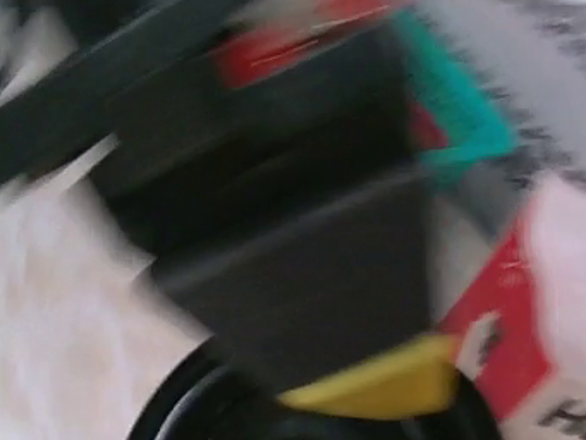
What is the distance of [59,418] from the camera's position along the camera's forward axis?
41.9 cm

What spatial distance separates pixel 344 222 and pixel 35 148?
46mm

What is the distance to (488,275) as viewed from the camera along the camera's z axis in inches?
11.81

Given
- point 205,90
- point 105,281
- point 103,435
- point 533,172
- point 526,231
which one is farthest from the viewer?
point 533,172

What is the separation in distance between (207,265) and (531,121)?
583mm

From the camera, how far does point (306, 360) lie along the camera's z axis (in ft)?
0.41

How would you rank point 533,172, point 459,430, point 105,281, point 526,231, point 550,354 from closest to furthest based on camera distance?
point 459,430 → point 550,354 → point 526,231 → point 105,281 → point 533,172

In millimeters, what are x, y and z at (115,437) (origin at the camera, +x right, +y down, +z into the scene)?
(-111, 136, 419)

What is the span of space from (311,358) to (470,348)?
18.2cm

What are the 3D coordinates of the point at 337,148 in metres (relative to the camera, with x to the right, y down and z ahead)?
(0.007, -0.011, 0.106)

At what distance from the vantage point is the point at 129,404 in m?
0.44

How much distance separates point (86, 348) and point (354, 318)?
0.38m

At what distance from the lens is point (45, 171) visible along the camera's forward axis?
99 mm

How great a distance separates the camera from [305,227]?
10.9 centimetres

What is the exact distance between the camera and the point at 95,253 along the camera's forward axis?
51.9cm

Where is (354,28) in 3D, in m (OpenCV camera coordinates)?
(0.008, -0.025, 0.092)

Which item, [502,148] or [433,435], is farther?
[502,148]

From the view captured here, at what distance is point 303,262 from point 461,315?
223 mm

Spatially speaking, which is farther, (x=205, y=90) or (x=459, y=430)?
(x=459, y=430)

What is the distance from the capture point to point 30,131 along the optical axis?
94mm

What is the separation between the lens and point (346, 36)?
0.09 m

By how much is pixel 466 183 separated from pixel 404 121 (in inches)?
24.91

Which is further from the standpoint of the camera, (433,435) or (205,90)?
(433,435)
